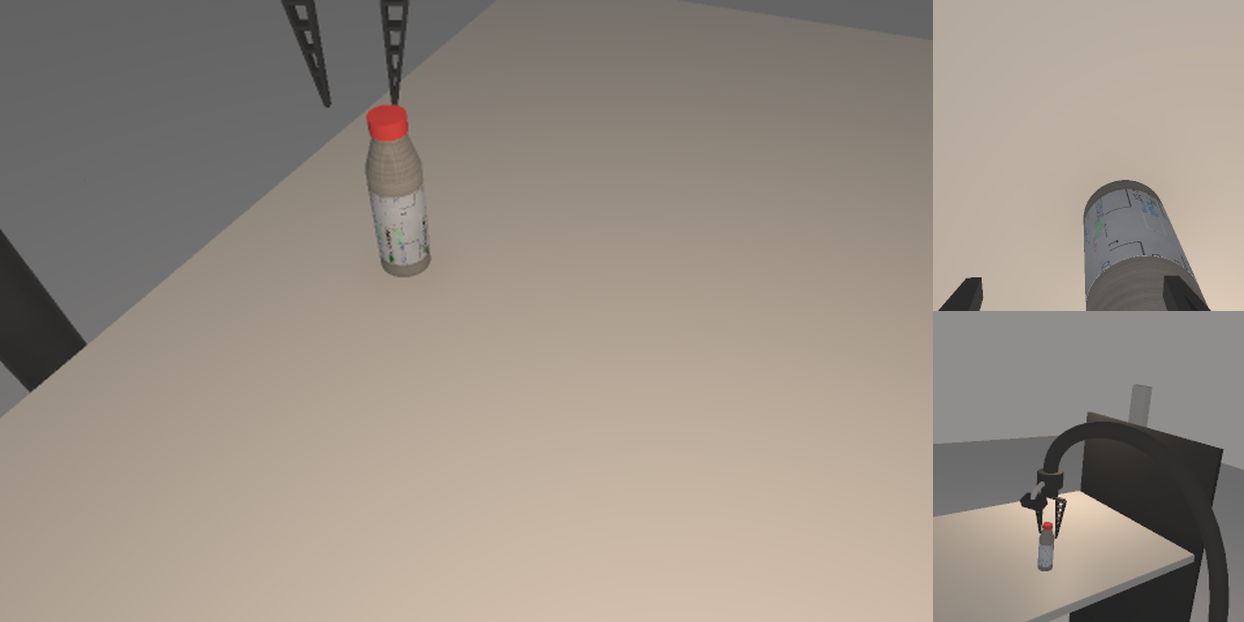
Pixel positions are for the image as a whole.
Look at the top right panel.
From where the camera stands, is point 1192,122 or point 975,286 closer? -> Point 975,286.
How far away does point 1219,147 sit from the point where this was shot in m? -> 0.257 metres.
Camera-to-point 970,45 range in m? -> 0.239 metres.
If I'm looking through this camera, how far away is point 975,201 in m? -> 0.262 metres.
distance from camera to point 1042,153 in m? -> 0.255 metres.
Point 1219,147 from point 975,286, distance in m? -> 0.172 metres.
